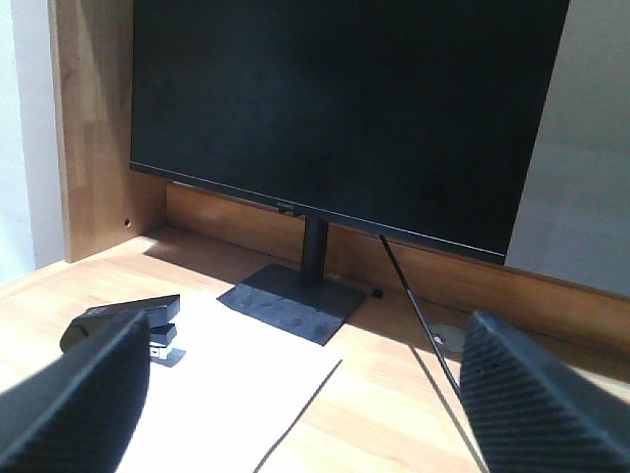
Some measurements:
For this image, is the camera closer to the surface at (96, 111) or not, when compared with the surface at (340, 165)?
no

Checking: how far is the surface at (296, 357) from my camera right now?
599 millimeters or so.

Is it the surface at (7, 449) or the surface at (134, 45) that's closer to the camera?
The surface at (7, 449) is closer.

In three-dimensional space, how far apart are the surface at (340, 165) and the surface at (521, 389)?
Roughly 514 millimeters in a straight line.

Looking at this photo, what's the depth of the surface at (521, 389)?
It's roughly 95 millimeters from the lens.

How far away does the surface at (366, 297) sit from the point where this was shot?
It's roughly 760 millimeters from the lens.

Q: distance between the surface at (96, 111) and the surface at (7, 449)?
About 764 millimeters, straight-line.

